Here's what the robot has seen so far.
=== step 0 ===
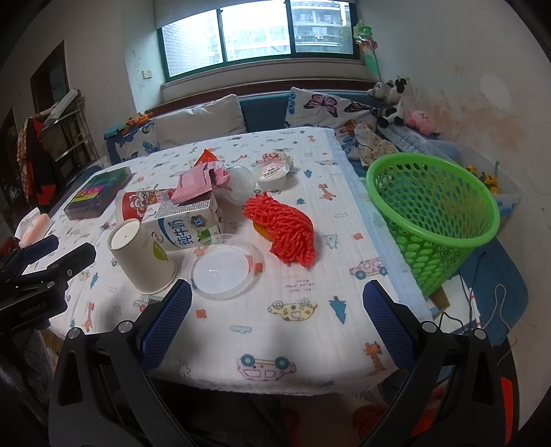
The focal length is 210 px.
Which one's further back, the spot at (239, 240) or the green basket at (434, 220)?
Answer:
The green basket at (434, 220)
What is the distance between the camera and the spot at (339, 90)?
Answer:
About 1.287m
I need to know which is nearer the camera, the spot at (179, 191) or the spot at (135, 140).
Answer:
The spot at (179, 191)
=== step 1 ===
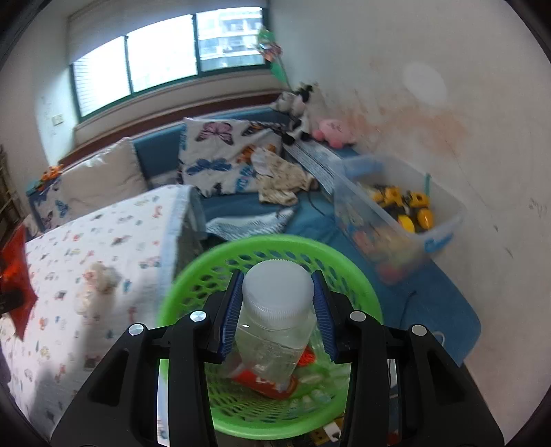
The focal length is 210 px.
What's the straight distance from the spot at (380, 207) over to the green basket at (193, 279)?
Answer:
About 0.458m
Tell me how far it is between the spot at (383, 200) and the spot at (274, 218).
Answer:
About 0.445m
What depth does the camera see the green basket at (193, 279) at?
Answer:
About 0.280m
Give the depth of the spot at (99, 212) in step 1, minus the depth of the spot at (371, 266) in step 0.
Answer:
0.251m
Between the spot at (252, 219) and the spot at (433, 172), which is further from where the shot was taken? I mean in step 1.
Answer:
The spot at (252, 219)
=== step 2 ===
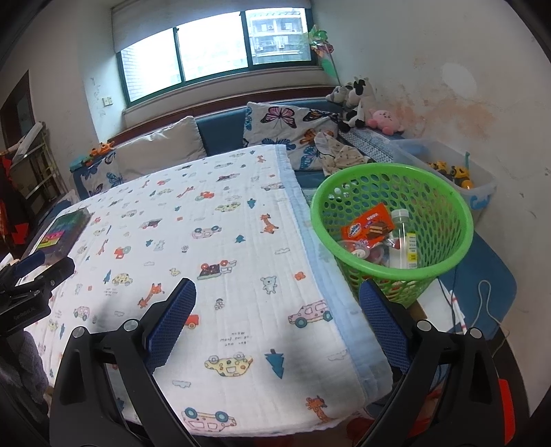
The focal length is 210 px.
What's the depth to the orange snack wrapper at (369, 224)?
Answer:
About 0.393m
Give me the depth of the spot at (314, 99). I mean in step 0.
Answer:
About 1.144m
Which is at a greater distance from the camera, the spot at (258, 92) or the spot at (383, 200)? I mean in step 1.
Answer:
The spot at (258, 92)
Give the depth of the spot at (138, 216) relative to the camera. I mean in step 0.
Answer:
About 0.284m
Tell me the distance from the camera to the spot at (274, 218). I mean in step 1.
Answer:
About 0.861m
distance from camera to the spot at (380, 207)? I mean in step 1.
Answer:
About 0.498m
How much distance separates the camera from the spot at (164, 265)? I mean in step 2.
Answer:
About 0.297m
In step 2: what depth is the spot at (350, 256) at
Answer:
About 0.240m
